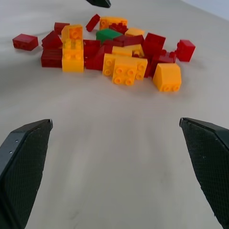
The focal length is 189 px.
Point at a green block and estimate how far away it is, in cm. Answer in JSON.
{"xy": [109, 35], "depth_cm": 32.2}
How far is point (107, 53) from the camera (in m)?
0.274
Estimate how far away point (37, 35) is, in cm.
35.3
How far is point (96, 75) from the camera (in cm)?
27.8
